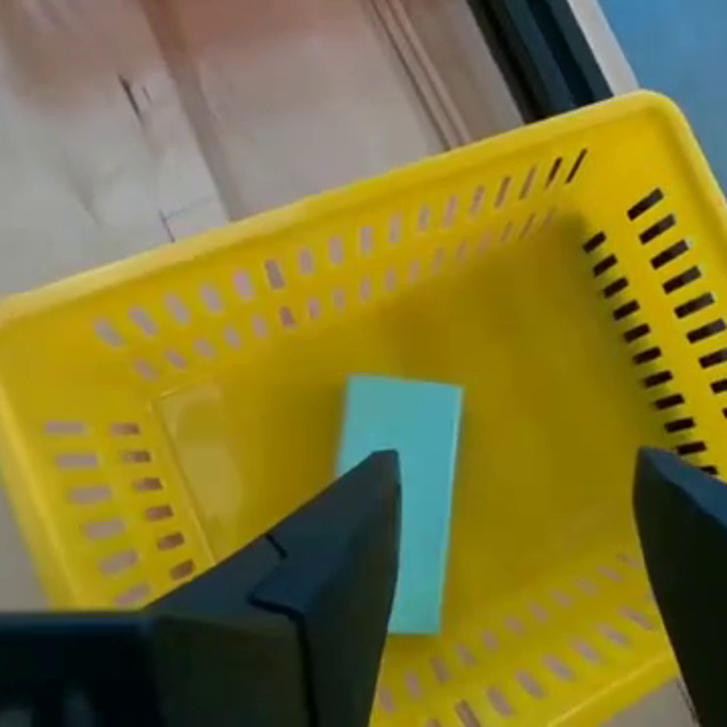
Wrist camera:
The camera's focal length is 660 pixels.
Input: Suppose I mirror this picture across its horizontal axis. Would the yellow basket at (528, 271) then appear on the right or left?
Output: Right.
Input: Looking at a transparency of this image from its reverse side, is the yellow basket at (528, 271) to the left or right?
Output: Left.
